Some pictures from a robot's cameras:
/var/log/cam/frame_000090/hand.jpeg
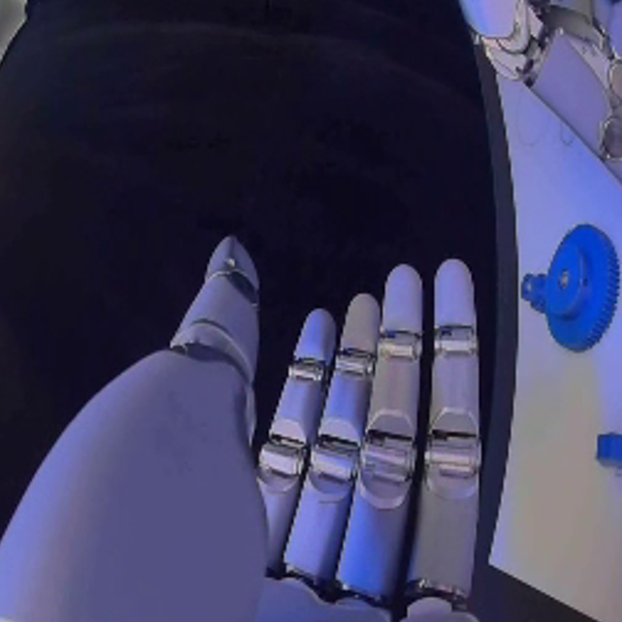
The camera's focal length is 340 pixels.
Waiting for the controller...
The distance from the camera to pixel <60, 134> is 0.697 metres.
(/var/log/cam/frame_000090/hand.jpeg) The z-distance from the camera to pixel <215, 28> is 0.804 metres.
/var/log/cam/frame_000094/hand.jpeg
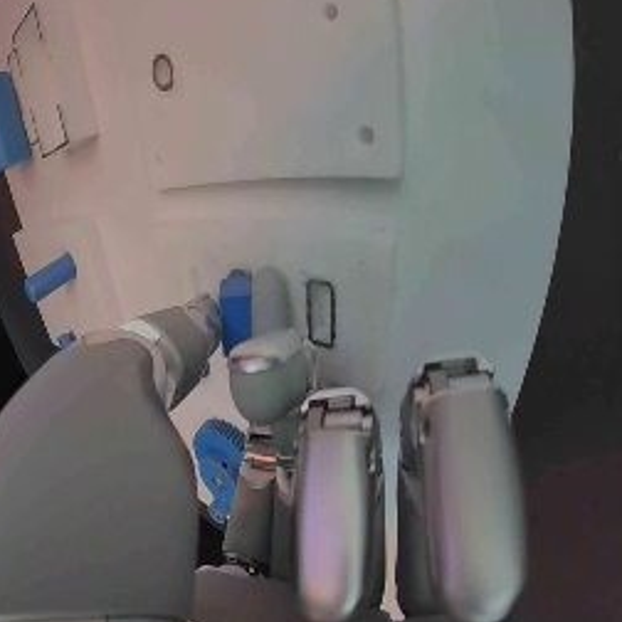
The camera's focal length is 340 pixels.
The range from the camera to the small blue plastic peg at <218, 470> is 0.206 metres.
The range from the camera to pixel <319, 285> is 0.134 metres.
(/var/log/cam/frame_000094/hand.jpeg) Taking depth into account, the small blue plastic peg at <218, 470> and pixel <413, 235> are 0.167 metres apart.
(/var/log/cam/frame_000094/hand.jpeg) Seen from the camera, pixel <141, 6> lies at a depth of 0.111 metres.
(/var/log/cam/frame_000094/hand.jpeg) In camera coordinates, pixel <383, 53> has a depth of 0.091 metres.
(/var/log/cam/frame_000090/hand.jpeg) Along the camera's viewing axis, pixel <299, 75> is 0.739 metres out.
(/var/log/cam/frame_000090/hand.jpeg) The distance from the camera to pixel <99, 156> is 0.665 metres.
